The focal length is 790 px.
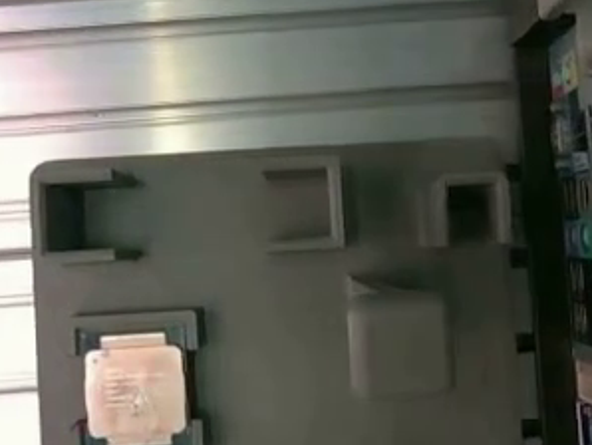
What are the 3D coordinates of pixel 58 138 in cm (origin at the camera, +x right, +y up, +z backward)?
(-11.0, 3.9, -36.9)

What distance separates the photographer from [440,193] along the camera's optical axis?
320 mm

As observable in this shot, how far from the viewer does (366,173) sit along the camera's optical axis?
0.36 metres

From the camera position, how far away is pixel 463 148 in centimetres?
36.1

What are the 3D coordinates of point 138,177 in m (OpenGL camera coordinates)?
(-0.072, 0.021, -0.362)

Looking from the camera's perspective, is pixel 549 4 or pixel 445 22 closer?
pixel 549 4

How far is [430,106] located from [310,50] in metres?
0.06

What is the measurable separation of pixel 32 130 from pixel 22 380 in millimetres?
116

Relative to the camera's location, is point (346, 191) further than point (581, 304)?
Yes

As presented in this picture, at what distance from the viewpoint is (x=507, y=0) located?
0.36 metres

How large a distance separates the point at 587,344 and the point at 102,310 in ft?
0.70

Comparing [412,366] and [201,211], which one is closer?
[412,366]

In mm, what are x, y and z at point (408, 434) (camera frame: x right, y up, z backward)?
(51, -96, -357)

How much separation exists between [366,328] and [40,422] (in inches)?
7.99

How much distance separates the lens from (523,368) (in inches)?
14.19

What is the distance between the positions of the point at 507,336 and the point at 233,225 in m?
0.14

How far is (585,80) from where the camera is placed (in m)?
0.31

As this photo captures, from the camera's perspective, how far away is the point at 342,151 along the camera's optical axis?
1.186ft

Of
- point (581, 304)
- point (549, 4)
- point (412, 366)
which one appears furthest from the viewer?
point (581, 304)

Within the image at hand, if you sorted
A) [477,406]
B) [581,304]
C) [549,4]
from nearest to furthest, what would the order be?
[549,4] < [581,304] < [477,406]

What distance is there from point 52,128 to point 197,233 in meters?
0.09

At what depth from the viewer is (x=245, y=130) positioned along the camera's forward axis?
36.7cm

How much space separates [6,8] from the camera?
371mm
